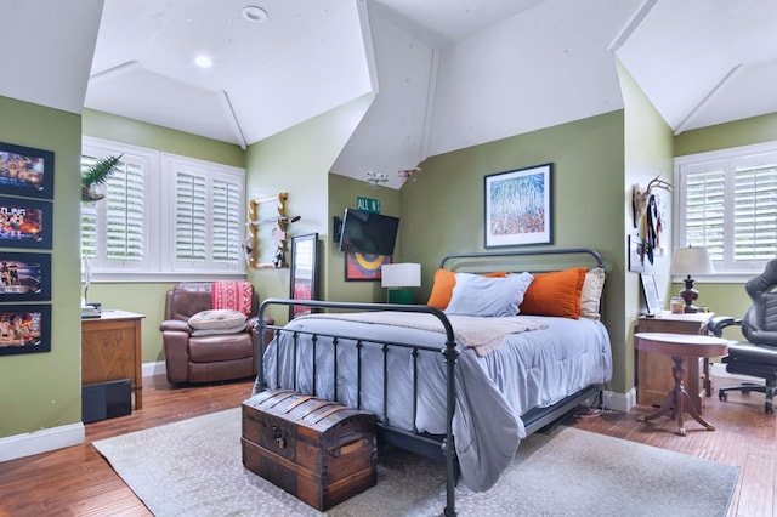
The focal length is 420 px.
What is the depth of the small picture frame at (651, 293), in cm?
377.9
